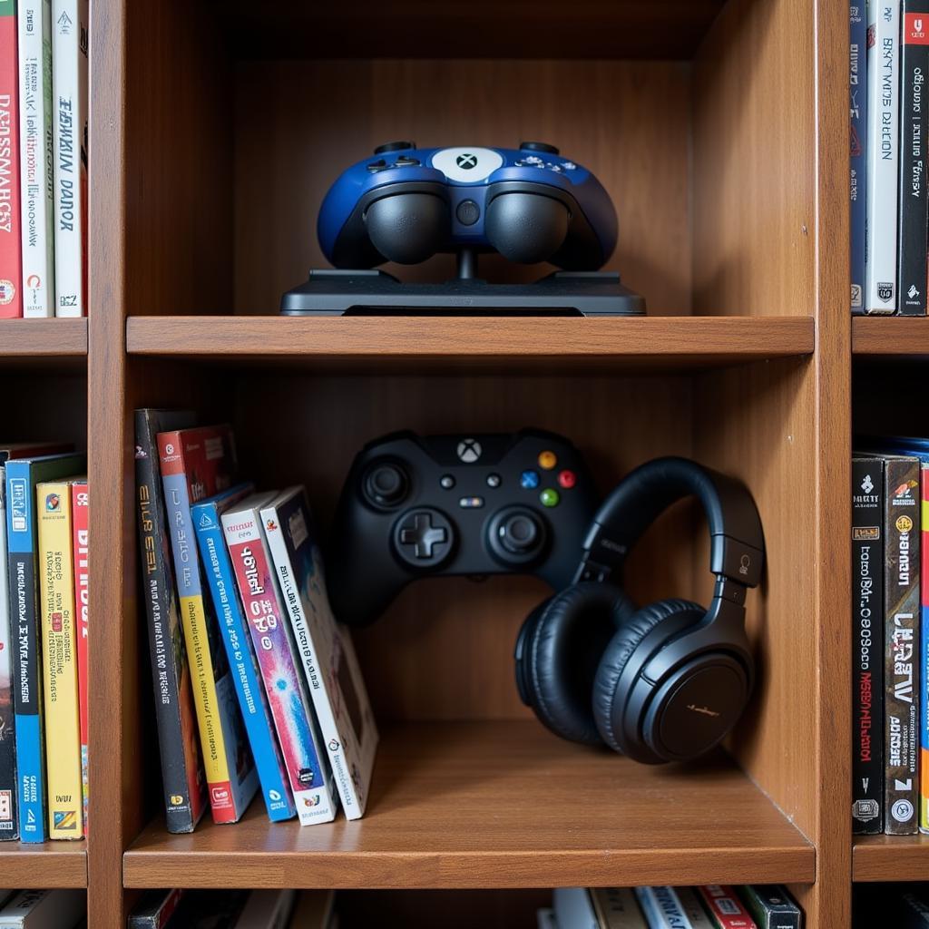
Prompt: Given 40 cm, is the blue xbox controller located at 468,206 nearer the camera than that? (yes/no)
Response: No

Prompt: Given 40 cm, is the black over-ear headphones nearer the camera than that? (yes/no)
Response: No

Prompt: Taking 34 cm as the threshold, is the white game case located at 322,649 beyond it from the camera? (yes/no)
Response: Yes

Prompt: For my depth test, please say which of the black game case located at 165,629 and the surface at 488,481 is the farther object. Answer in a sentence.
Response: Comparing the surface at 488,481 and the black game case located at 165,629, the more distant object is the surface at 488,481.

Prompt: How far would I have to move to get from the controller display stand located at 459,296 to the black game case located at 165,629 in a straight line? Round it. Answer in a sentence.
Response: The actual distance between the controller display stand located at 459,296 and the black game case located at 165,629 is close to 23 cm.

